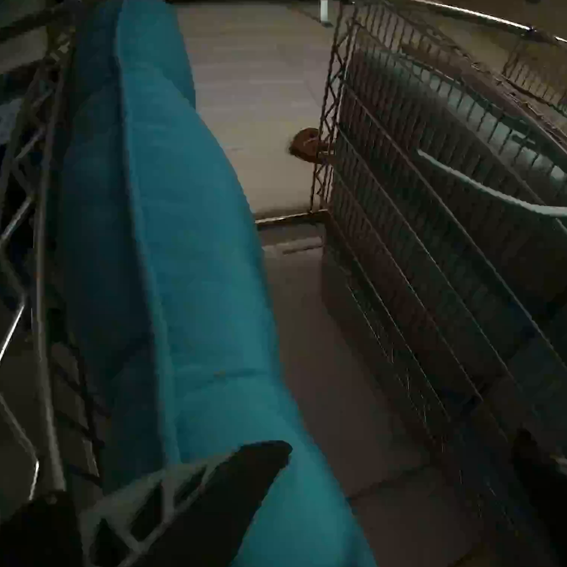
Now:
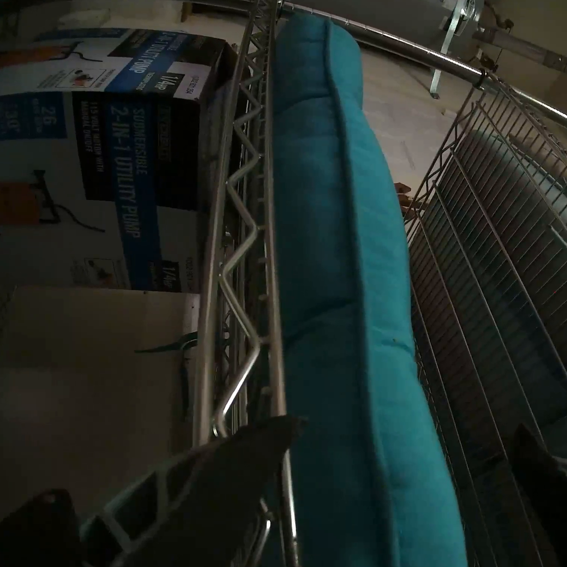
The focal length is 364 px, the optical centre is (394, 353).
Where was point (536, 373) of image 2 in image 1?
[487, 305]
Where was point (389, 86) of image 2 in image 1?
[276, 30]
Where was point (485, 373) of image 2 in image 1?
[438, 316]
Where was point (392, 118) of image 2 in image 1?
[287, 61]
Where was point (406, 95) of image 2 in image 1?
[298, 33]
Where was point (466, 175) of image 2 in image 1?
[362, 102]
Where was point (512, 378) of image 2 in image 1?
[464, 315]
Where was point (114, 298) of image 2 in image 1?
hidden
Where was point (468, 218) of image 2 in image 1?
[376, 150]
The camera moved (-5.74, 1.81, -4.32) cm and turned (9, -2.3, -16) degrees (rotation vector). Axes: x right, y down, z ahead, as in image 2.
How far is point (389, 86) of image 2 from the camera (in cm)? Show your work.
In image 1: (276, 30)
Lens distortion: too large to triangulate
Depth by eye ≈ 175.6 cm
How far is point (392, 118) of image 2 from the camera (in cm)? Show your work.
In image 1: (287, 61)
Lens distortion: too large to triangulate
Depth by eye ≈ 158.0 cm
